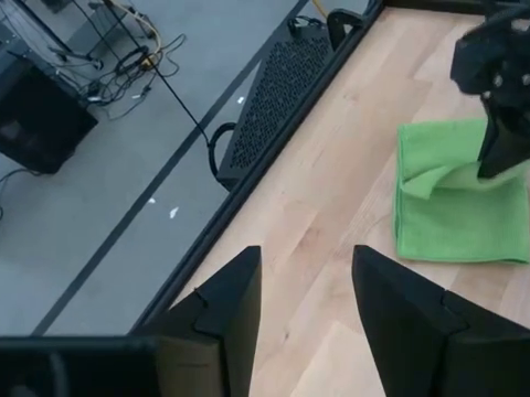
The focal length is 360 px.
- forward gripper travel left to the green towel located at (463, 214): 30.3 cm
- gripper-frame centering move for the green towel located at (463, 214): 21.6 cm to the right, then 10.6 cm down
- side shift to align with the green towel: 21.6 cm to the right
